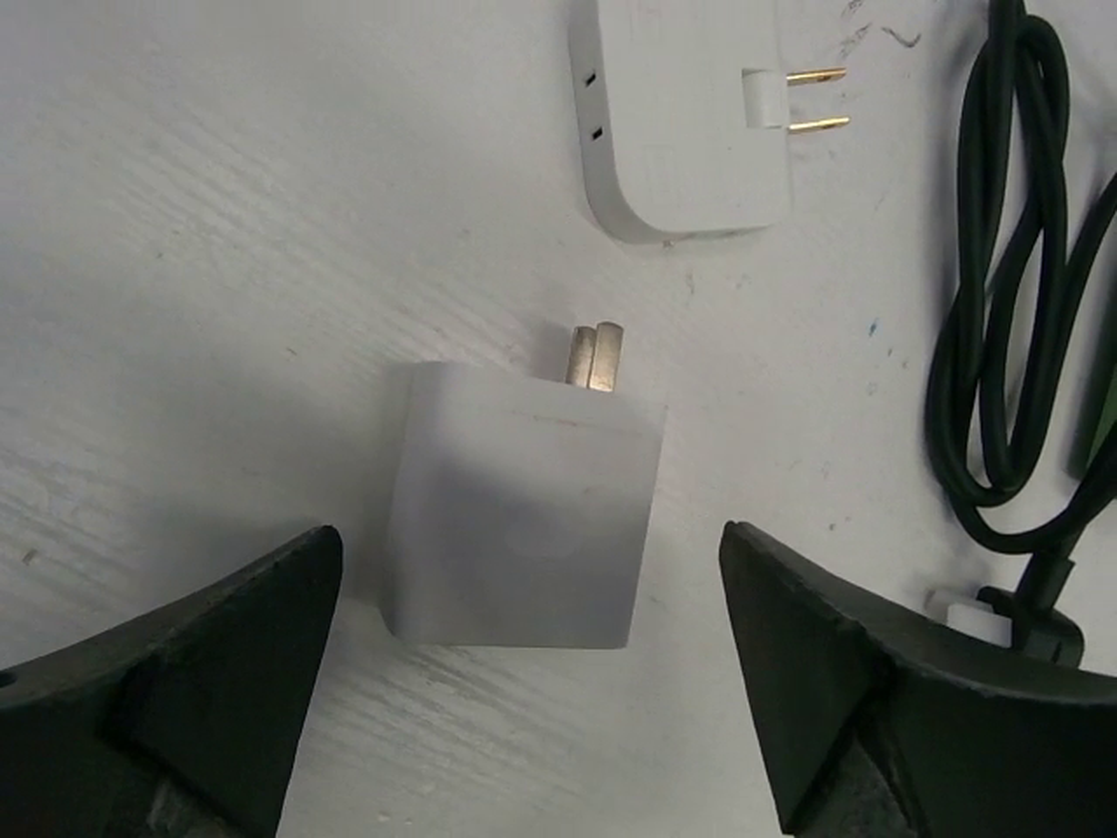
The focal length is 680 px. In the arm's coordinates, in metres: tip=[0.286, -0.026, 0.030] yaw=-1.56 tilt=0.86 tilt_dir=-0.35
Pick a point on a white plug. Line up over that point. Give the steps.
White plug: at (526, 484)
Going straight down, the gripper lands at: (532, 537)
Offset right in the picture ≈ -0.003 m
Offset up in the picture ≈ 0.012 m
Picture right, in the arm's axes = (cos(yaw), sin(yaw)) = (cos(-1.56), sin(-1.56)) = (0.011, -1.000)
Picture up, in the arm's axes = (-sin(yaw), cos(yaw)) = (1.000, 0.011)
Move = offset right × picture right + offset up × picture up = -0.003 × (0.011, -1.000) + 0.012 × (1.000, 0.011) = (0.012, 0.003) m
Target = tip + move = (0.286, -0.026) + (0.012, 0.003) = (0.298, -0.023) m
Distance to move = √(0.012² + 0.003²) = 0.012 m
Lined up already (within 0.02 m)? 0.012 < 0.02, so yes
